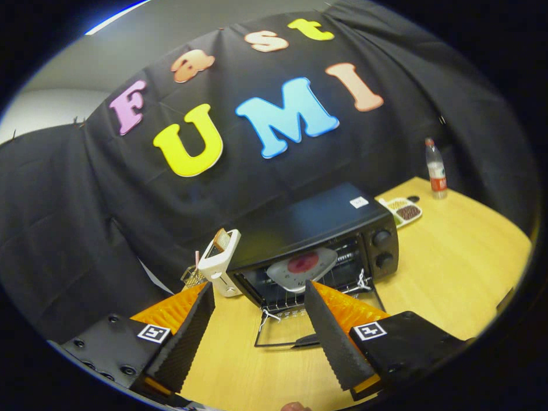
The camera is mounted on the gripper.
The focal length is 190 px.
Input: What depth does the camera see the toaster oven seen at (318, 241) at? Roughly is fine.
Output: 12 inches
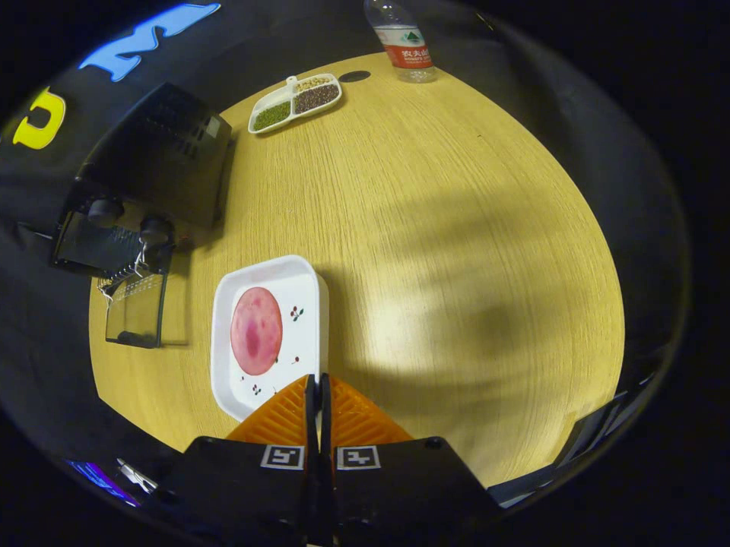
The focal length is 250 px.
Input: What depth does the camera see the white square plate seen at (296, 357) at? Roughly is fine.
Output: 7 inches
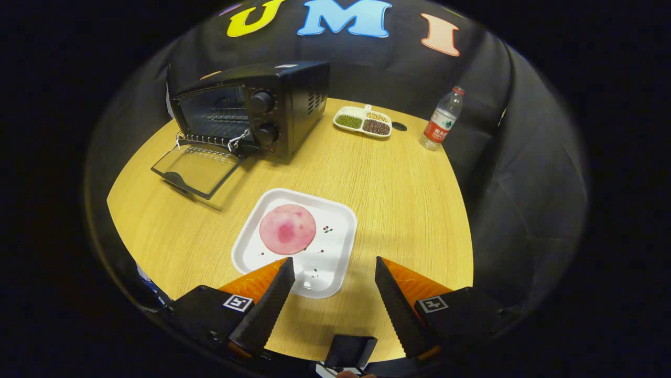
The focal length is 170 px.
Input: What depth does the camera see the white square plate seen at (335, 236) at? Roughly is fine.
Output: 9 inches
